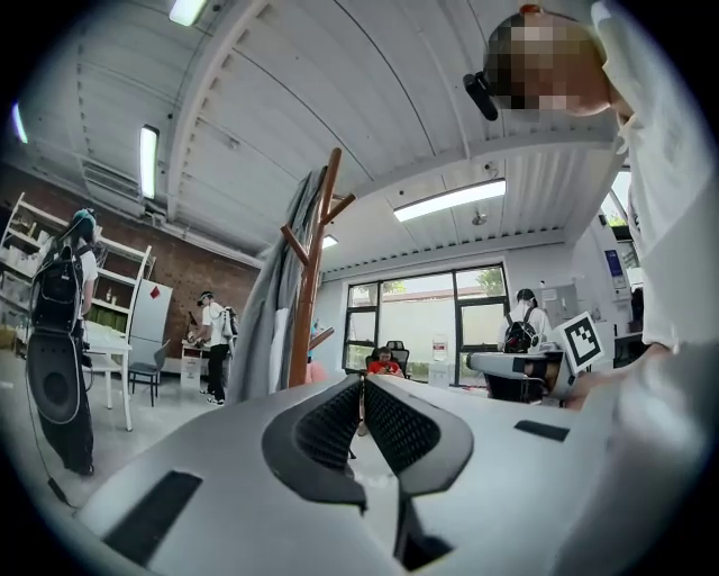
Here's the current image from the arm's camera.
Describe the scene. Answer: A fisheye view past a gripper with dark textured jaws shows a bright room with a white corrugated ceiling and long lights. Several people are around the room, some wearing backpacks, and one in red is near the large windows. A wooden coat rack with grey cloth stands in the middle, and white shelves line the left side.
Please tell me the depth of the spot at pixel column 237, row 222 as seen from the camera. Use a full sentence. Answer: The spot at pixel column 237, row 222 appears at a camera distance of 2.47 m.
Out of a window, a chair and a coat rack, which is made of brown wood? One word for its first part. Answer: Coat
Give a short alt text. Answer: Fisheye view of people in a workshop room
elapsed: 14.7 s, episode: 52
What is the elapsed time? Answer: The elapsed time is 14.7 s.
